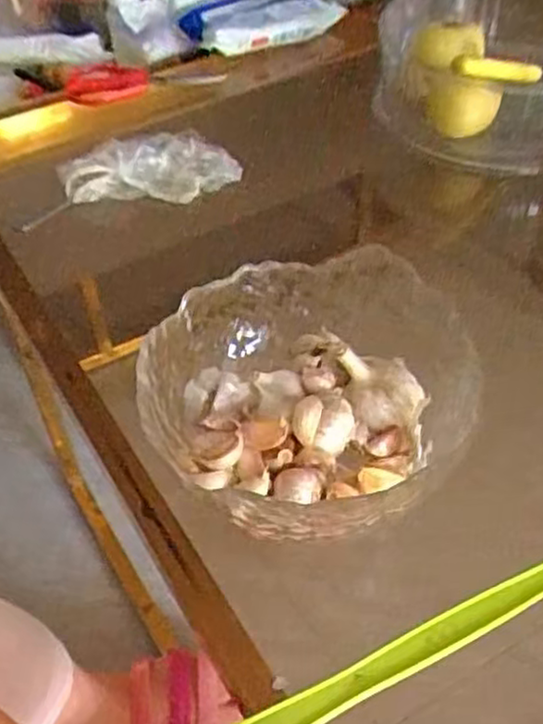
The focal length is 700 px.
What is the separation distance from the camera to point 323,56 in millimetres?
892

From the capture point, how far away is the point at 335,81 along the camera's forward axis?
36.16 inches

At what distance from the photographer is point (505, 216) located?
74.4 cm

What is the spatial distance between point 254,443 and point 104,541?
1.698ft

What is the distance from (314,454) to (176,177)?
352mm

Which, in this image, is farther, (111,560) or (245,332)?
(111,560)

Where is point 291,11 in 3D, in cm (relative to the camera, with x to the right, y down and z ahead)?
(2.2, -39.1, 87.0)

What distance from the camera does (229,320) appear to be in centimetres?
46.7

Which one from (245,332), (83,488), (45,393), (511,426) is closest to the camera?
(245,332)

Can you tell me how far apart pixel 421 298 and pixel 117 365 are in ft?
2.282

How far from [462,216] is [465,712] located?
51.6 centimetres

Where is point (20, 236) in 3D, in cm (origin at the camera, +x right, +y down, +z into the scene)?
(-30.8, -15.0, 88.5)

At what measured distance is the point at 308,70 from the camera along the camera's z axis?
0.899 m

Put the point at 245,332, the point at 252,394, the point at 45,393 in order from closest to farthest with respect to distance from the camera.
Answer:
1. the point at 252,394
2. the point at 245,332
3. the point at 45,393

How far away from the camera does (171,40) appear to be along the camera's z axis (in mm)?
862

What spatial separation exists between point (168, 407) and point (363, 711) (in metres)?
0.474

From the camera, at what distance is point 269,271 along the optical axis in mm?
461

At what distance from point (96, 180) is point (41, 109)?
20.4 centimetres

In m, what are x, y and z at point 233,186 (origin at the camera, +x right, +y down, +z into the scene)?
(-0.035, -0.155, 0.666)

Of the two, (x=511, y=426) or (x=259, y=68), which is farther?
(x=511, y=426)

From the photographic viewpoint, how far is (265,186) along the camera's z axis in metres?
1.065

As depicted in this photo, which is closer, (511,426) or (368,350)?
(368,350)

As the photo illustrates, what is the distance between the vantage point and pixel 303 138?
0.999 m
